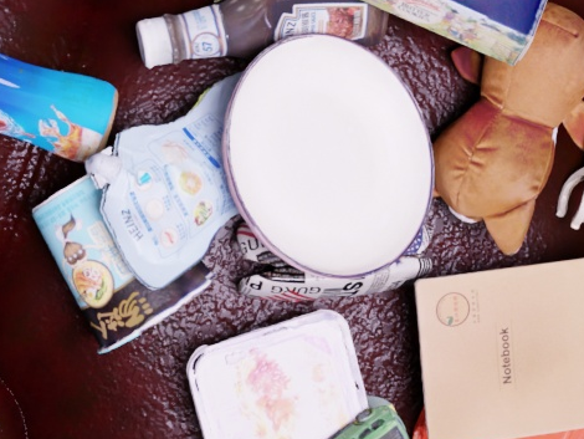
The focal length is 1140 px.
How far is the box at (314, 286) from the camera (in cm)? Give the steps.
Opposite edges: (243, 259), (430, 258)
Real size ≈ 15.5 cm
Apparent size = √((430 - 243)² + (259 - 258)²) = 187 px
Depth = focal length · real size / apparent size = 1140 · 15.5 / 187 = 94.5 cm
